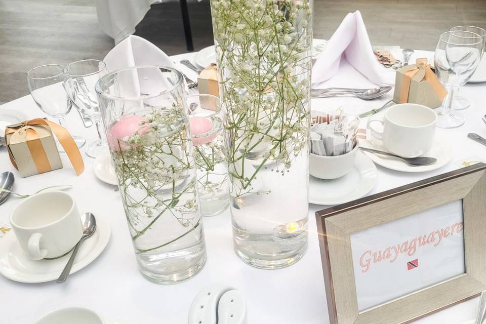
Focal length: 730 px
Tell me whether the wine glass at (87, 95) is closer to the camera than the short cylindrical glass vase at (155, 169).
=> No
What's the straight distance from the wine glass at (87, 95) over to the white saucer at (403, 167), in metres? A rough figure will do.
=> About 0.53 metres
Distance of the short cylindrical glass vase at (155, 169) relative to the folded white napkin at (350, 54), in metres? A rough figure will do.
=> About 0.68 metres
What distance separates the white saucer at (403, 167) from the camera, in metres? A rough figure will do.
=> About 1.14 metres
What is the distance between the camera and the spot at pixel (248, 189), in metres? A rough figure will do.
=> About 0.96 metres
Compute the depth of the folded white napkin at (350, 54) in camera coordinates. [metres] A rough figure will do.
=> About 1.45 metres
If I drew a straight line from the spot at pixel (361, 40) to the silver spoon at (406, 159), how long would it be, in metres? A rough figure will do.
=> About 0.35 metres
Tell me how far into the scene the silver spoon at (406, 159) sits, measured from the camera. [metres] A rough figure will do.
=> About 1.15 metres
